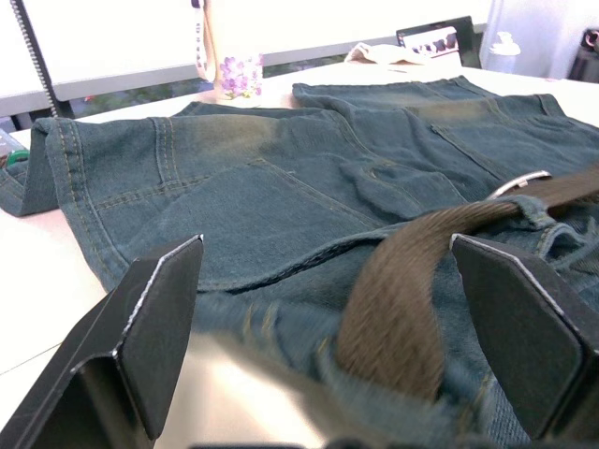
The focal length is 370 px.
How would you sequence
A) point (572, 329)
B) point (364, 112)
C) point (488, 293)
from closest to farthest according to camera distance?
point (572, 329) < point (488, 293) < point (364, 112)

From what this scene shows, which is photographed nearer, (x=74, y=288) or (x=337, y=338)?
(x=337, y=338)

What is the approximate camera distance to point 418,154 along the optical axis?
0.33 metres

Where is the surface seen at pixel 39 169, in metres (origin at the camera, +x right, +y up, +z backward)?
(-0.186, 0.038, -0.260)

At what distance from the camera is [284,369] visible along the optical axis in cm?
14.9

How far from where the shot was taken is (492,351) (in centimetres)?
8.4

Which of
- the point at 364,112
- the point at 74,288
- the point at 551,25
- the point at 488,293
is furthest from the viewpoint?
the point at 551,25

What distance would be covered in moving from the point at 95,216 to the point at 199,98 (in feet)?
0.90

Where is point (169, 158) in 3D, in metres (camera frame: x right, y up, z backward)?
(-0.107, 0.054, -0.304)

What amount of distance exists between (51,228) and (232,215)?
0.13m

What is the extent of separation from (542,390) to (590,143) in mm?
377

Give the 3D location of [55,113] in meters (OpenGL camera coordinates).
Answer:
(-0.342, 0.154, -0.510)

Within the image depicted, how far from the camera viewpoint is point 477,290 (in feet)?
0.30

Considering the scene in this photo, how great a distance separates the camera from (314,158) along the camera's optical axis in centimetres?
32.4

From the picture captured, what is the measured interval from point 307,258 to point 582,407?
0.14 meters

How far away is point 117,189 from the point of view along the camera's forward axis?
277 millimetres

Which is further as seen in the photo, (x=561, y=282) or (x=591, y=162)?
(x=591, y=162)

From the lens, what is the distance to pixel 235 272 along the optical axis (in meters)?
0.20

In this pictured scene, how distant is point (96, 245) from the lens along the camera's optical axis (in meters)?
0.22

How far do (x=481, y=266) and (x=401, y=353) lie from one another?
0.130 ft

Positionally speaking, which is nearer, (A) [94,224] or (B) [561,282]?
(B) [561,282]

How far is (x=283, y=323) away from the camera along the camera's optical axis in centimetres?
15.5

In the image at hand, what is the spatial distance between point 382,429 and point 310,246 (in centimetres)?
12.8
